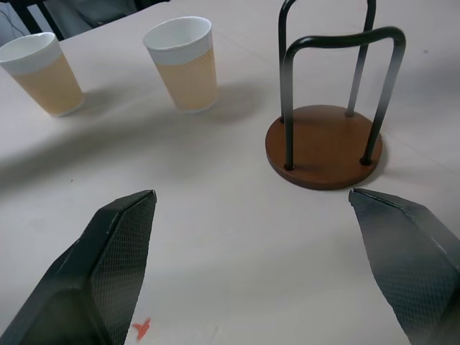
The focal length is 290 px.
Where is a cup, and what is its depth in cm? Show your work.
Pixel: (34, 59)
Edges: (21, 86), (68, 64)
Size in the image = sqrt((68 - 21)^2 + (86 - 64)^2) = 52 px
Actual size: about 6.1 cm
Distance = focal length * actual size / size in the image = 290 * 6.1 / 52 = 34.0 cm
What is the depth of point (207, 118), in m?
0.327
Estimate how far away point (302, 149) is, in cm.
25.6
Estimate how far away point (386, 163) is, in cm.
23.9
